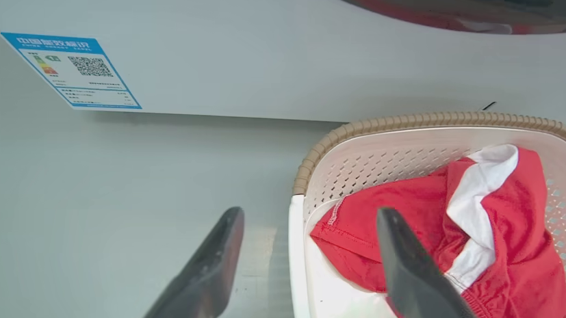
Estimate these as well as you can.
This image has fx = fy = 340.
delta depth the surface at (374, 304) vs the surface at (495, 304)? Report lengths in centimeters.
7.5
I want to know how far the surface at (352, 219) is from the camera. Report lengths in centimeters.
32.5
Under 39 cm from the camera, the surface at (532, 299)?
Yes.
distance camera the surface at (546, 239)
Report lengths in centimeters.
27.5
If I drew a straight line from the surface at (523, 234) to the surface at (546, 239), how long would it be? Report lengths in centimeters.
3.7
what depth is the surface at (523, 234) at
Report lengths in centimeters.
26.3
